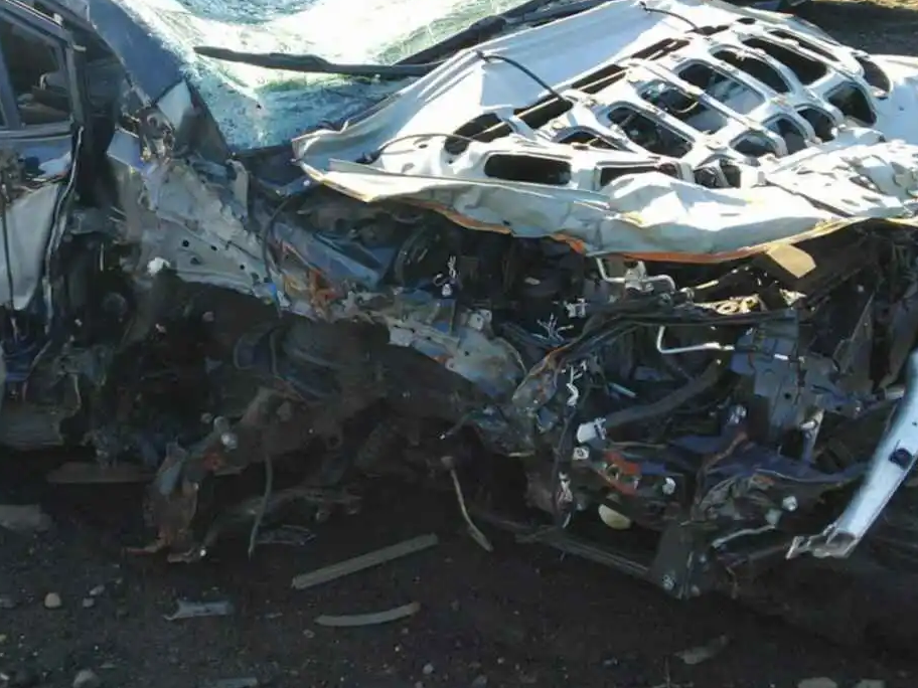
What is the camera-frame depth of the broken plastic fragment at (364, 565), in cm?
359.2
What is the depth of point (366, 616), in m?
3.389
